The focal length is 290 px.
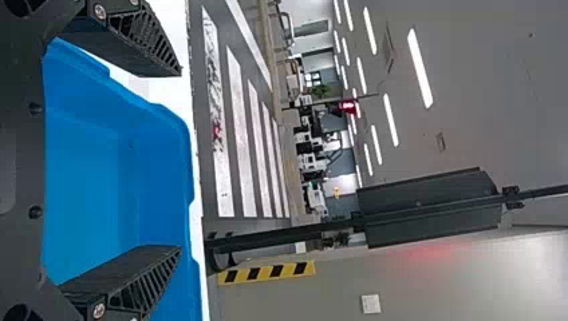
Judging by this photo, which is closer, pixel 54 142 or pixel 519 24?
pixel 54 142

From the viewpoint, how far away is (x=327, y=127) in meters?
8.920

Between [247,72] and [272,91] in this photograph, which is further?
[272,91]

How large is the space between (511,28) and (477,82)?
2.234 ft

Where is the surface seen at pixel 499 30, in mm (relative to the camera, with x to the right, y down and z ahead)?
(1948, -1199, 2669)

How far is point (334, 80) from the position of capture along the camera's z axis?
8.202 m

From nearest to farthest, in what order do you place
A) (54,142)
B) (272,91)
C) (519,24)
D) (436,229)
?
(54,142), (436,229), (519,24), (272,91)

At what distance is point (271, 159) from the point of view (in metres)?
5.546

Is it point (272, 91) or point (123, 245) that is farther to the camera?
point (272, 91)

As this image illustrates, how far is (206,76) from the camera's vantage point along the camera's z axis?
291.3 centimetres

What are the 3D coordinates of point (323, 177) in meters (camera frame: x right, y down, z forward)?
(1.102, 0.570, 9.191)

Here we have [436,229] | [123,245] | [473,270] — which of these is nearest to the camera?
[123,245]

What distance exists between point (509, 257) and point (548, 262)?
0.233 metres

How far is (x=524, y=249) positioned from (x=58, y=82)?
2.665 metres

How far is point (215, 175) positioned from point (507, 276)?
240.3 cm

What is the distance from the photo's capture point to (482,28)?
9.507ft

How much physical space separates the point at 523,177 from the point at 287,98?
19.589 ft

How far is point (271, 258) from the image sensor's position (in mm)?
2650

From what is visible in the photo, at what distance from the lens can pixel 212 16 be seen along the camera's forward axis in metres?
3.432

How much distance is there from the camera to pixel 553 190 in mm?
1421

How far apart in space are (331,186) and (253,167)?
17.624 ft

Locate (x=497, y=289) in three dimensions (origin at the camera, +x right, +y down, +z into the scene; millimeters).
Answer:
(1461, 914, 2014)

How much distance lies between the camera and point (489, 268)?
6.714 feet
